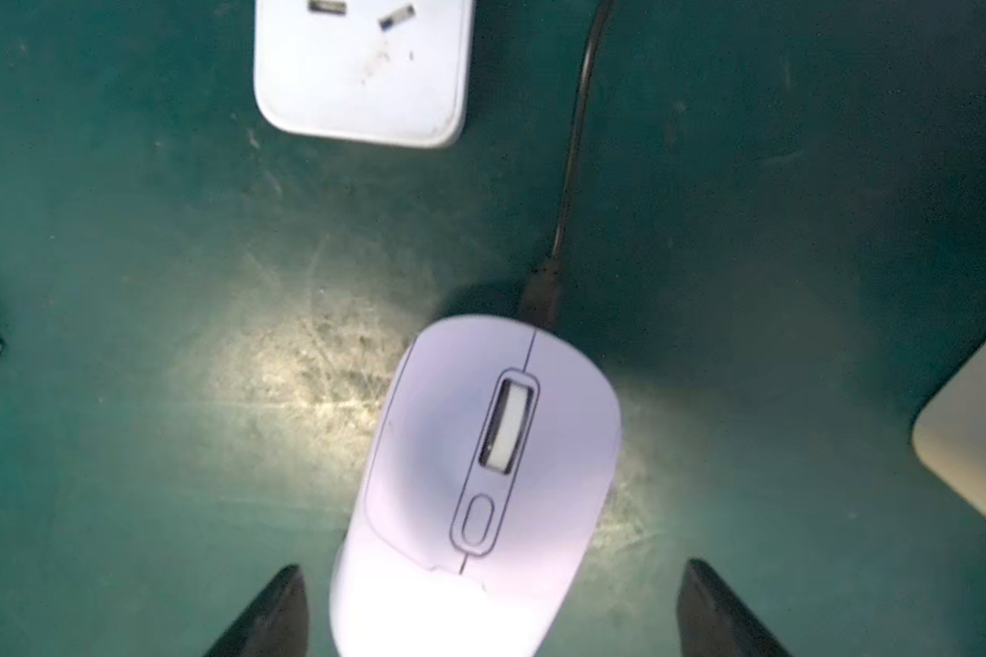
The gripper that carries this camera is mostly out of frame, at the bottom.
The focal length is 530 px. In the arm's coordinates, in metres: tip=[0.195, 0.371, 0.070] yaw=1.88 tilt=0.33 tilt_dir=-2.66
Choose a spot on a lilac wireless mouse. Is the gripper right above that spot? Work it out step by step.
Lilac wireless mouse: pixel (482, 513)
Where the gripper would land: (510, 564)
Error right in the picture: about -0.006 m
Error up in the picture: about 0.010 m
Picture right, in the arm's axes = (cos(yaw), sin(yaw)) = (cos(1.88), sin(1.88)) = (-0.304, 0.953)
Picture up, in the arm's axes = (-sin(yaw), cos(yaw)) = (-0.953, -0.304)
Move = error right * picture right + error up * picture up = -0.006 * (-0.304, 0.953) + 0.010 * (-0.953, -0.304) = (-0.008, -0.009) m
New position = tip + move = (0.195, 0.371) + (-0.008, -0.009) = (0.187, 0.362) m
Length of the move = sqrt((-0.008)^2 + (-0.009)^2) = 0.012 m
Lined up (within 0.02 m)? 0.012 < 0.02, so yes
